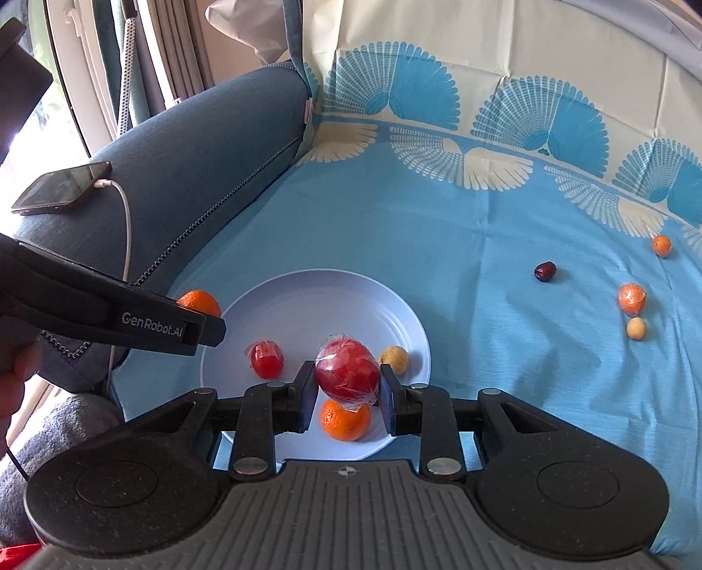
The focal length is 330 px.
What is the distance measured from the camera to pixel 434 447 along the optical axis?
0.065m

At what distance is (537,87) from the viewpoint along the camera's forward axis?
1.380ft

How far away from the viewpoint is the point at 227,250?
385mm

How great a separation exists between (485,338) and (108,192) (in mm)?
413

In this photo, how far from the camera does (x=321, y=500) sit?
49 mm

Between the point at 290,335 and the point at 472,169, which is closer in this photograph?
the point at 290,335

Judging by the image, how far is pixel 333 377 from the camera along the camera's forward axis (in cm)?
12.8

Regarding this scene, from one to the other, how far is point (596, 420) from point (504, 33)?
0.589 metres

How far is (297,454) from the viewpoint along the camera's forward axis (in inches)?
9.05

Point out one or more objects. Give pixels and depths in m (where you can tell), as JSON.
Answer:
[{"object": "yellowish fruit", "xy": [636, 328]}, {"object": "small red wrapped fruit", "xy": [265, 359], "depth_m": 0.268}, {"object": "dark date", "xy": [545, 271], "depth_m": 0.334}, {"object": "phone", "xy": [62, 187]}, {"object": "yellow-brown round fruit", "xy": [395, 358]}]

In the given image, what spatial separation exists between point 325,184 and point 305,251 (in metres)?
0.154

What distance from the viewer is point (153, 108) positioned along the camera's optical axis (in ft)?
2.268

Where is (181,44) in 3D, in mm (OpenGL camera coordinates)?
(-487, 724, -655)

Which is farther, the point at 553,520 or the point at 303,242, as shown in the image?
the point at 303,242

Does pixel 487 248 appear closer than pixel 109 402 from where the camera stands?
No

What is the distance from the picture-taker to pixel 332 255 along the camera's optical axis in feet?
1.263

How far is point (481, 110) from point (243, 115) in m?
0.410

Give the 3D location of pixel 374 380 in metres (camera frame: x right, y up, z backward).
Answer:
(0.010, -0.035, -0.129)
